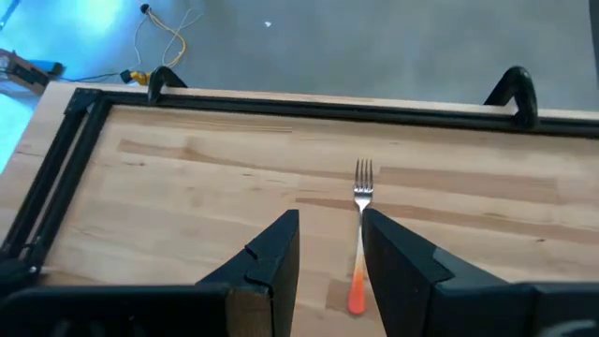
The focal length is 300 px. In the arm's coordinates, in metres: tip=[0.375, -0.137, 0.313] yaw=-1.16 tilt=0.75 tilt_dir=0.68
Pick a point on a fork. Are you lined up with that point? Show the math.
Fork: pixel (365, 182)
Going straight down, the gripper lands at: (370, 267)
Error right in the image: about 0.001 m
Error up in the image: about 0.120 m
Image right, in the arm's axes = (cos(yaw), sin(yaw)) = (cos(-1.16), sin(-1.16)) = (0.399, -0.917)
Image up, in the arm's axes = (-sin(yaw), cos(yaw)) = (0.917, 0.399)
Move = error right * image right + error up * image up = 0.001 * (0.399, -0.917) + 0.120 * (0.917, 0.399) = (0.110, 0.047) m
Target = tip + move = (0.375, -0.137) + (0.110, 0.047) = (0.485, -0.090) m
Length of the move = sqrt(0.110^2 + 0.047^2) = 0.120 m
Lined up (within 0.02 m)? 0.120 >= 0.02, so no
